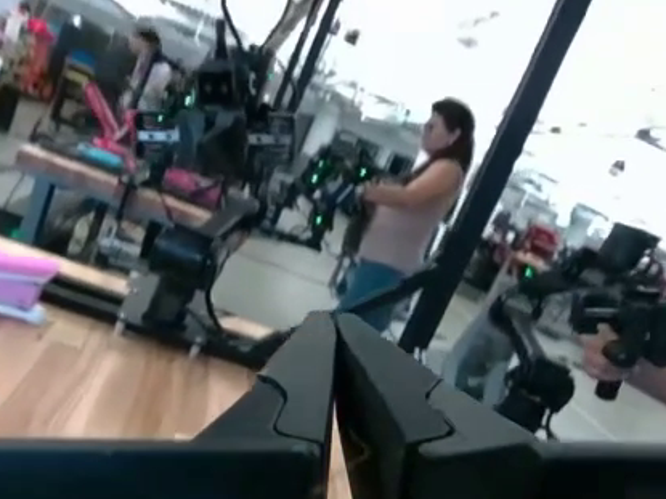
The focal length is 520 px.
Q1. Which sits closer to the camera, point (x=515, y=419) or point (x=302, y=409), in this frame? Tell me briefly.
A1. From the camera's viewpoint, the closer of point (x=515, y=419) and point (x=302, y=409) is point (x=302, y=409).

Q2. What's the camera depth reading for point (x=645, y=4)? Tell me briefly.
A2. Point (x=645, y=4) lies at roughly 3.26 m from the camera.

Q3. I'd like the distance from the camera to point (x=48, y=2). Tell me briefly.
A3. Point (x=48, y=2) sits 4.35 m from the camera.

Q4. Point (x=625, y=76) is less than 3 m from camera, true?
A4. No.

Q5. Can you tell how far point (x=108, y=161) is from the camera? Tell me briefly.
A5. The camera sees point (x=108, y=161) at a depth of 1.77 m.

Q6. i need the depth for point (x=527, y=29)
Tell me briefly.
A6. Point (x=527, y=29) is at a depth of 4.28 m.

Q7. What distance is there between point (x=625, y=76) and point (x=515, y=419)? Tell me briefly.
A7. From point (x=625, y=76) to point (x=515, y=419) it is 3.81 m.

